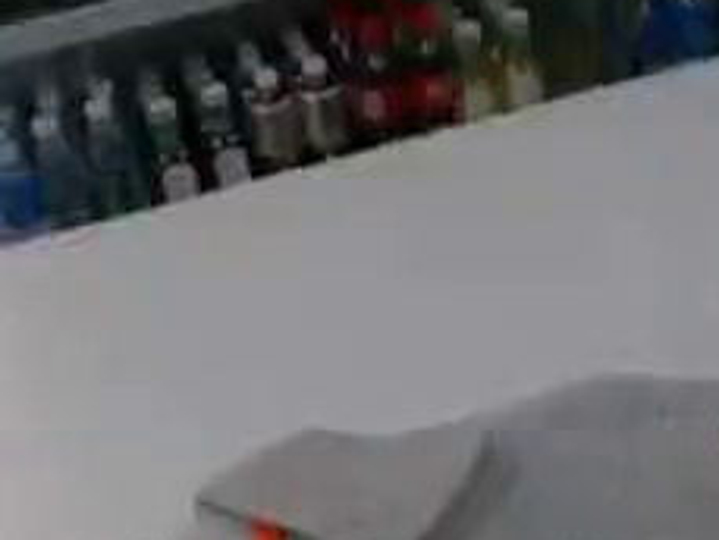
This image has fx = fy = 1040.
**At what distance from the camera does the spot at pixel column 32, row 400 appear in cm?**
47.6 cm.

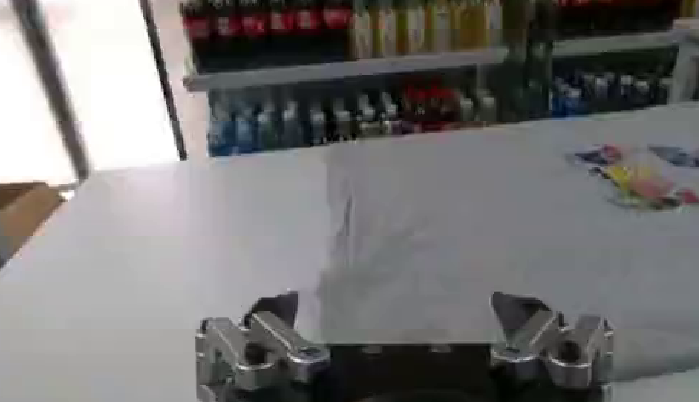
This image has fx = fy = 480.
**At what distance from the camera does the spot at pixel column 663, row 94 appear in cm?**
136.3 cm.

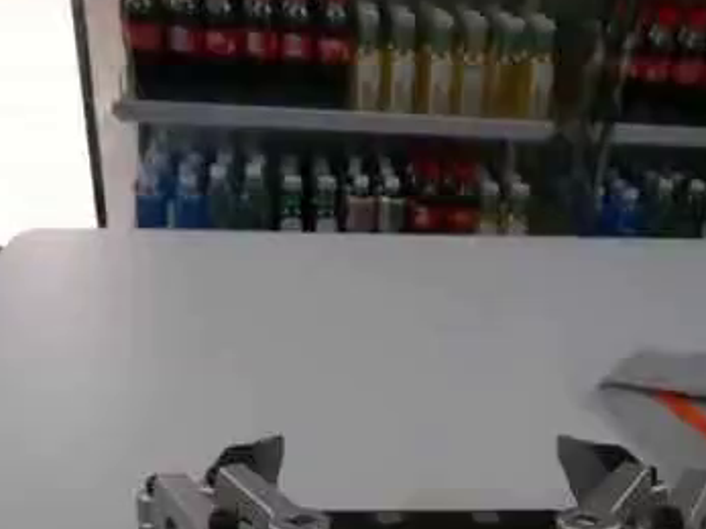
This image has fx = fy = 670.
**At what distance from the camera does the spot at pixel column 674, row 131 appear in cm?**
141.6 cm.

